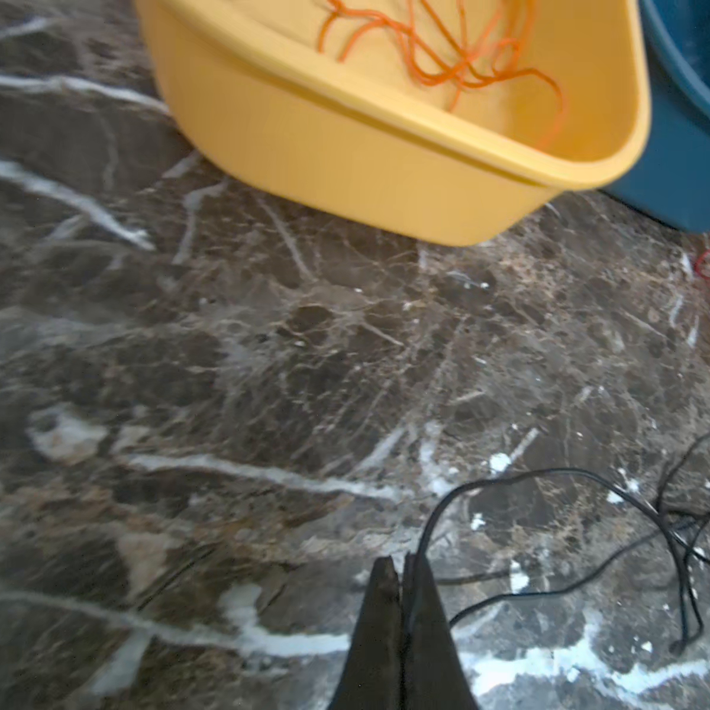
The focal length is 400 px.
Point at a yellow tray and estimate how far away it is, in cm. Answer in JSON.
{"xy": [326, 131], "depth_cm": 10.2}
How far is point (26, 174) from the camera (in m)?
0.12
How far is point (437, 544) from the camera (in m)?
0.14
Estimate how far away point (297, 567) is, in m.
0.12
